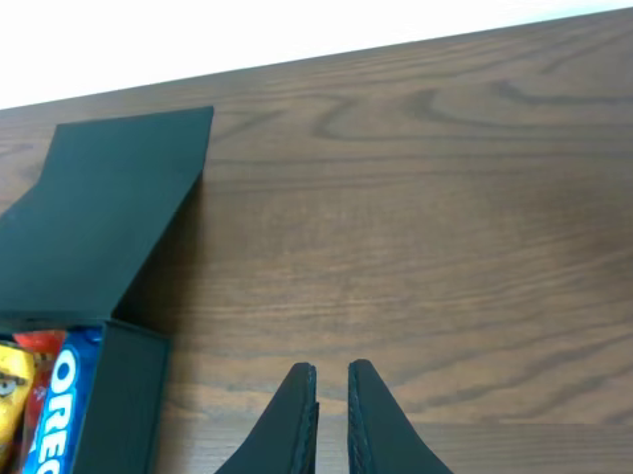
Which way should the end effector shift to line up with the blue packet at pixel x=52, y=450, left or right?
A) left B) right
Answer: A
how far forward along the gripper's pointing direction is the blue packet at pixel x=52, y=450 relative to the finger tips
A) 0.12 m B) 0.25 m
Answer: A
For the hand to aim right at the blue packet at pixel x=52, y=450, up or down according to its camera?
A) up B) down
Answer: B
